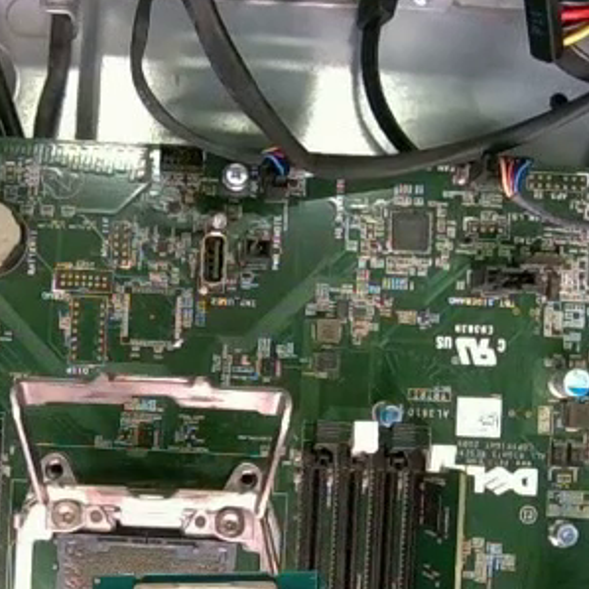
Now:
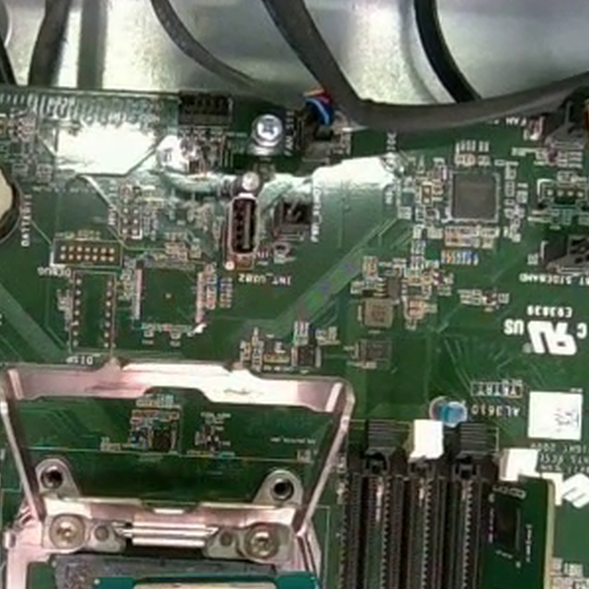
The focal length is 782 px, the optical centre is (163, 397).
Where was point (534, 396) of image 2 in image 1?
[461, 401]
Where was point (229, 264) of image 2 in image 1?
[203, 290]
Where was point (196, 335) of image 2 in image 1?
[175, 350]
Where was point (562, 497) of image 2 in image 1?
[484, 486]
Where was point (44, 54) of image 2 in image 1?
[47, 108]
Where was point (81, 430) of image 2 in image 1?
[79, 429]
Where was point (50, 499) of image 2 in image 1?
[52, 487]
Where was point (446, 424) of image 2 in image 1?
[382, 424]
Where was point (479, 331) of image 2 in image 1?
[414, 346]
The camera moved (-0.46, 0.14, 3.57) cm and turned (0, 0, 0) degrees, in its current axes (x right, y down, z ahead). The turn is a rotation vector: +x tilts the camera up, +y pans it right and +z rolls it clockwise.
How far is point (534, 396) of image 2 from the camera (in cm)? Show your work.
In image 1: (461, 401)
Lens distortion: small
Without the rotation = (461, 401) rotated by (0, 0, 0) degrees = (461, 401)
Disparity in x = 461 - 534 = -73 px
Pixels from centre = 461 - 163 = 298 px
Depth = (focal length * move right - pixels from centre * move ahead) / disparity = (782 * (-0.46) - 298 * 3.57) / (-73) = (-359.72 - 1063.86) / (-73) = -1423.58 / (-73) = 19.5 cm
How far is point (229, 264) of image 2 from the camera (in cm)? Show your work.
In image 1: (203, 290)
Lens distortion: small
Without the rotation = (203, 290) rotated by (0, 0, 0) degrees = (203, 290)
Disparity in x = 203 - 229 = -26 px
Pixels from centre = 203 - 163 = 40 px
Depth = (focal length * move right - pixels from centre * move ahead) / disparity = (782 * (-0.46) - 40 * 3.57) / (-26) = (-359.72 - 142.8) / (-26) = -502.52 / (-26) = 19.3 cm
